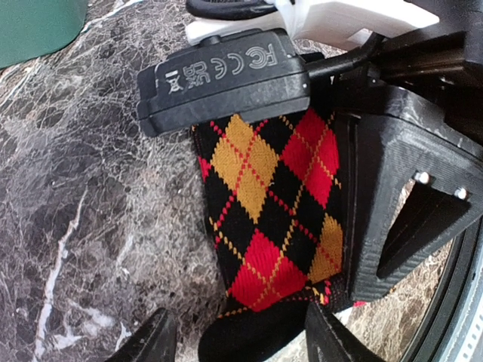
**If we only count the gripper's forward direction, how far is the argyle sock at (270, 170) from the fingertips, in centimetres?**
~6.4 centimetres

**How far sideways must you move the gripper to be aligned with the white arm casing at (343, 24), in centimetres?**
right by 3.1 centimetres

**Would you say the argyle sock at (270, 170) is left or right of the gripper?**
right

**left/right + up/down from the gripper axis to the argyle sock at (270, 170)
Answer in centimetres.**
right by 1.6 centimetres, up by 3.8 centimetres

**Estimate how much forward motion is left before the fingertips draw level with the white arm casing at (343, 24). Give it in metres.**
~0.019 metres

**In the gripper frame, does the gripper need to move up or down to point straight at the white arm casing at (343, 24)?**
up

